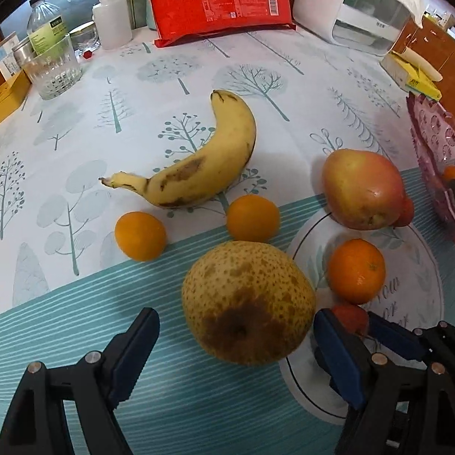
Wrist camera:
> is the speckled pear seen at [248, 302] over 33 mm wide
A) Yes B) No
A
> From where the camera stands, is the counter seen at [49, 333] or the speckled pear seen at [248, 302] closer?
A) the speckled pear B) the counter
A
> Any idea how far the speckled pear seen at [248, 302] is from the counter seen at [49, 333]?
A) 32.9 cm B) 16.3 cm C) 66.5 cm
B
